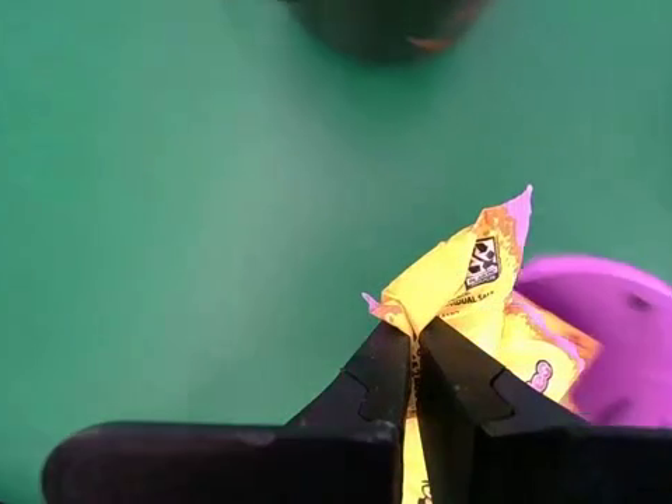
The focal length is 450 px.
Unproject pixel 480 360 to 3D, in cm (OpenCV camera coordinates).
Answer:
(2.4, 1.8, 7.6)

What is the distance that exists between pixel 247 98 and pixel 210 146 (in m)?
0.043

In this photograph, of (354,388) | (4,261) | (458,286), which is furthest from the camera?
(4,261)

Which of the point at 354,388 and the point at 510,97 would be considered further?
the point at 510,97

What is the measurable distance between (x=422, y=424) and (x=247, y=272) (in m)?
0.253

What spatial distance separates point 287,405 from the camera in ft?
1.059

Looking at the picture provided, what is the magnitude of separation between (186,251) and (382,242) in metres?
0.139

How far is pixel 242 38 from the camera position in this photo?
325mm

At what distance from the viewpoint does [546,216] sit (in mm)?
326

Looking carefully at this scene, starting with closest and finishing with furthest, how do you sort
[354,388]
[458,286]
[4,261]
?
[354,388] → [458,286] → [4,261]

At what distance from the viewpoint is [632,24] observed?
0.328 m

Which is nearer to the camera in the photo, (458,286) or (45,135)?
(458,286)

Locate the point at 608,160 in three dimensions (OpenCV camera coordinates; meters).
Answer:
(0.201, -0.068, 0.328)

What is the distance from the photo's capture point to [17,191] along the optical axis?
0.322 meters

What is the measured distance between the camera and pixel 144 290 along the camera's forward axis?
32.2 cm

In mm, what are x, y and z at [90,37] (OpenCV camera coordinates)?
(-174, -152, 324)

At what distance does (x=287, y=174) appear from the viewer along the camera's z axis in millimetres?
324

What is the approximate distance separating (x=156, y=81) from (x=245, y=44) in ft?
0.226

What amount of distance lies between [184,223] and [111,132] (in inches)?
3.24

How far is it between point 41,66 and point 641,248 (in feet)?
1.486

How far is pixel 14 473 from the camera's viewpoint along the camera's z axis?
0.320 meters

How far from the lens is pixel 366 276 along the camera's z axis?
0.324 metres

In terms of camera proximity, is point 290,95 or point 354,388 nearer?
point 354,388
